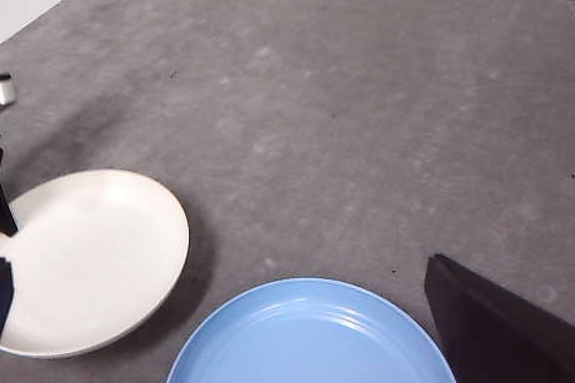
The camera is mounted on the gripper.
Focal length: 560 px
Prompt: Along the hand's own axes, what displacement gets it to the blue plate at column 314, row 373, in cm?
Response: Right by 6.8cm, down by 23.3cm, forward by 21.4cm.

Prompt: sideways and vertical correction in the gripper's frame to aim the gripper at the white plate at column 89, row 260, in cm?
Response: Left by 11.9cm, down by 21.9cm.

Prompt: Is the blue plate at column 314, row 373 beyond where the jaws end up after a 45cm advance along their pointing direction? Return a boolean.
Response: False

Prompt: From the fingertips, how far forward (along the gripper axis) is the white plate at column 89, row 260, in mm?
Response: Approximately 339mm.

